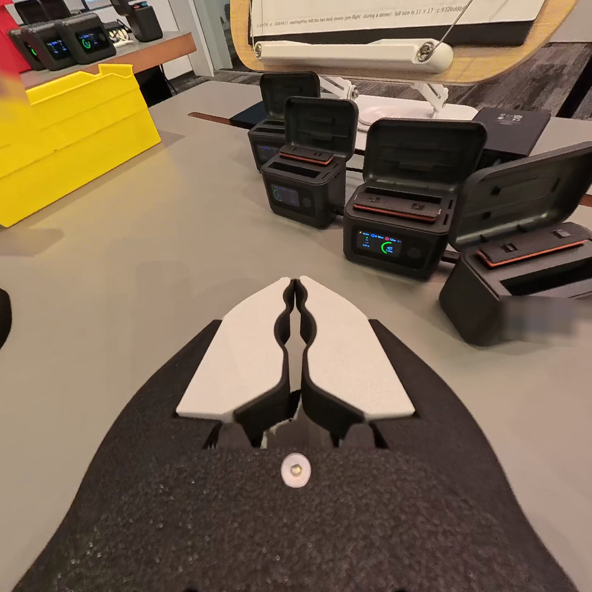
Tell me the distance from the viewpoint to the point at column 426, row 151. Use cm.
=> Approx. 17.8 centimetres
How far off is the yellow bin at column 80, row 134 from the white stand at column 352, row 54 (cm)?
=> Approx. 38.4 centimetres
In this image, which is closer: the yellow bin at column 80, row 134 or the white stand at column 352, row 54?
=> The white stand
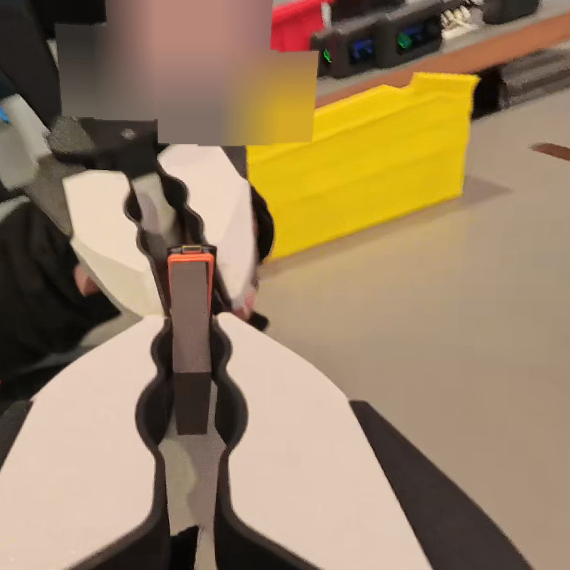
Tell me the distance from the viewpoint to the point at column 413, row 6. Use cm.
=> Approx. 69.3 centimetres
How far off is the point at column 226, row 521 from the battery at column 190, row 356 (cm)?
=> Approx. 6.3 centimetres
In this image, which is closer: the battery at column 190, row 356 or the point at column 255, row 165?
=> The battery at column 190, row 356
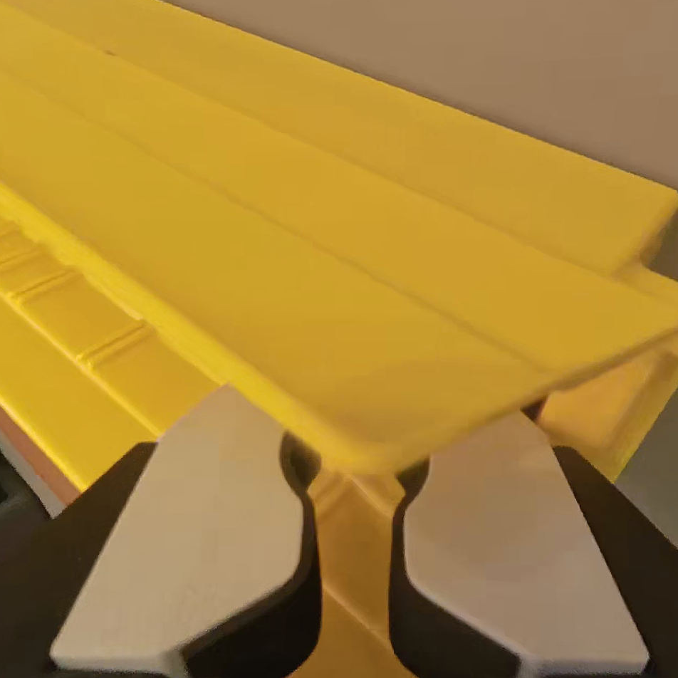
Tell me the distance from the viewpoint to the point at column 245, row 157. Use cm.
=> Approx. 9.9 centimetres
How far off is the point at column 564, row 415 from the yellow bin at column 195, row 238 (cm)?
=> Approx. 6.7 centimetres
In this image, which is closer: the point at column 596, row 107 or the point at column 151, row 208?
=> The point at column 151, row 208
